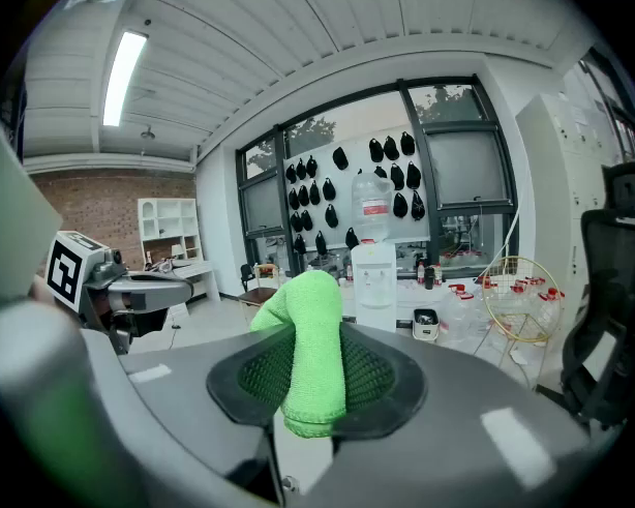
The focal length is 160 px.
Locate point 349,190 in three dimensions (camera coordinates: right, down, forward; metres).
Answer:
(0.353, -0.704, 1.647)

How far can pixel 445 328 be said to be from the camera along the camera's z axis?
2.980 ft

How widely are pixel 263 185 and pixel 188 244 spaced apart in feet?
6.07

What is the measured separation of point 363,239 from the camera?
1090mm

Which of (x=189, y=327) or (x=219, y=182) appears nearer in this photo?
(x=189, y=327)

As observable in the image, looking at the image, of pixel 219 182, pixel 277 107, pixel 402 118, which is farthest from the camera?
pixel 219 182

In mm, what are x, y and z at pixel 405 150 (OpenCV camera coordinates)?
(886, -1028, 1258)

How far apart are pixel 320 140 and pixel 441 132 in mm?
1363

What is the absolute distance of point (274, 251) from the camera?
2404mm

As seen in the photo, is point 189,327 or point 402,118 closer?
point 402,118

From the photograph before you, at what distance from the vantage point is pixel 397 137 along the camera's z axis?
4.146 feet

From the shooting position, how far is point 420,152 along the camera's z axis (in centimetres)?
115.7

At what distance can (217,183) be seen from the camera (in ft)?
7.29

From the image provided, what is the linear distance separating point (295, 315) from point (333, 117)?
225.8cm

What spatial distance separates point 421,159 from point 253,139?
243.2 centimetres

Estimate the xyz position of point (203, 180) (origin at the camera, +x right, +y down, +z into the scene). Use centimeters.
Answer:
(-223.1, -141.5, 246.3)

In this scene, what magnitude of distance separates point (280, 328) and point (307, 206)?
194.6cm

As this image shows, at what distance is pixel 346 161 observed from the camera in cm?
157.4

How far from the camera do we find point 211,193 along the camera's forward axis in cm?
235.9

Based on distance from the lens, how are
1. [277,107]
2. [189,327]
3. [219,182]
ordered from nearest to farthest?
1. [277,107]
2. [189,327]
3. [219,182]

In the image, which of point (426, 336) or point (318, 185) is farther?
point (318, 185)

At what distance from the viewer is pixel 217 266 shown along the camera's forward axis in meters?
2.60

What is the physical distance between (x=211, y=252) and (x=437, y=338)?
3468 mm
